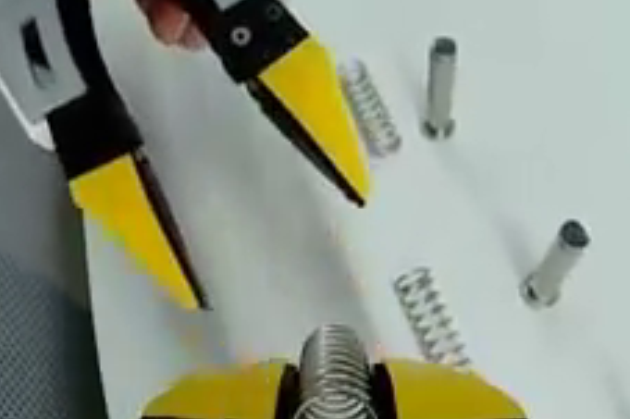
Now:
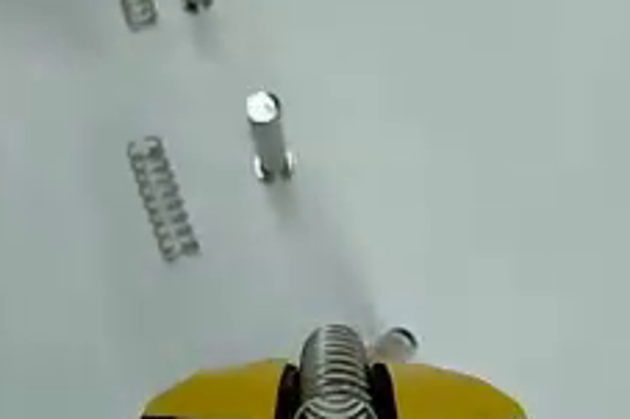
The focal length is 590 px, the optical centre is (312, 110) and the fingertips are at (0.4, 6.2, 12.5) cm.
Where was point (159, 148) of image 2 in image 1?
[427, 279]
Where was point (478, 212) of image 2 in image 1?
out of view
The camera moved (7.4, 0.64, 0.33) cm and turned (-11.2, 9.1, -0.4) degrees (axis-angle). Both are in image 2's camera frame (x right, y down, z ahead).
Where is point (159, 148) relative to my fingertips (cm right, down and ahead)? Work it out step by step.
In image 1: (427, 279)
Lens distortion: small
With the camera's turn undone = (427, 279) rotated by (11.2, -9.1, 0.4) degrees = (329, 158)
Shift in x = 329 - 159 = 170 px
Pixels from centre = 329 - 312 = 17 px
Depth = (focal length × move right - pixels from centre × move ahead) / shift = (590 × 7.4 - 17 × 0.33) / 170 = (4366 - 5.61) / 170 = 4360.39 / 170 = 25.6 cm
Right of the camera ≈ -6.8 cm
Down from the camera ≈ 1.7 cm
Offset = (right, down, depth) - fingertips = (-6.8, 1.7, 25.6) - (0.4, 6.2, 12.5) = (-7.2, -4.5, 13.1) cm
Is that point where the fingertips would close? no
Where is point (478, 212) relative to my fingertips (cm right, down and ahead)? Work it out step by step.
In image 1: out of view, so can't triangulate
Depth by eye ≈ 23.8 cm
Right of the camera ≈ 7.0 cm
Down from the camera ≈ 4.3 cm
Offset = (right, down, depth) - fingertips = (7.0, 4.3, 23.8) - (0.4, 6.2, 12.5) = (6.6, -1.9, 11.3) cm
Is that point where the fingertips would close? no
